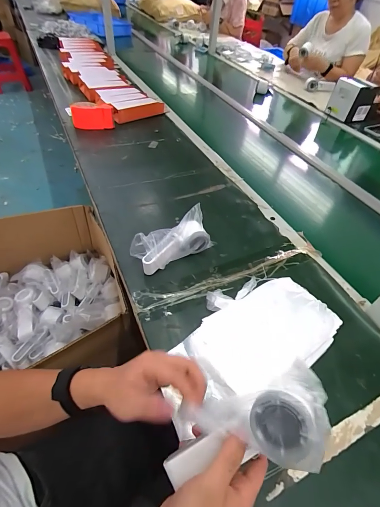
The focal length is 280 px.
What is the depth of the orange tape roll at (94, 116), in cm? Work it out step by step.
Opposite edges: (71, 115), (113, 115)
True size ≈ 15.0 cm
Size in the image = 113 − 71 = 42 px
Distance from the camera = focal length × true size / size in the image = 280 × 15.0 / 42 = 100.0 cm
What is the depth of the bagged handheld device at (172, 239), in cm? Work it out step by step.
Opposite edges: (130, 254), (202, 218)
True size ≈ 17.8 cm
Size in the image = √((202 − 130)² + (254 − 218)²) = 80 px
Distance from the camera = focal length × true size / size in the image = 280 × 17.8 / 80 = 62.3 cm
